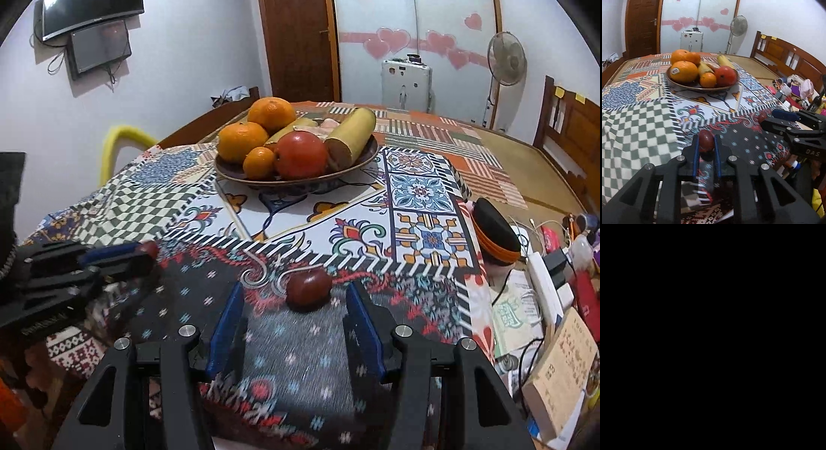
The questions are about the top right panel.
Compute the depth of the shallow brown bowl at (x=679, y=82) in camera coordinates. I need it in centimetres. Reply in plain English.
Looks like 21.1 cm.
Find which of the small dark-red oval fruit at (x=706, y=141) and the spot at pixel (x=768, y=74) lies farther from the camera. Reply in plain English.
the spot at pixel (x=768, y=74)
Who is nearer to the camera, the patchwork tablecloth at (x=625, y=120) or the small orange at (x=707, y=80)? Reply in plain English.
It looks like the patchwork tablecloth is nearer.
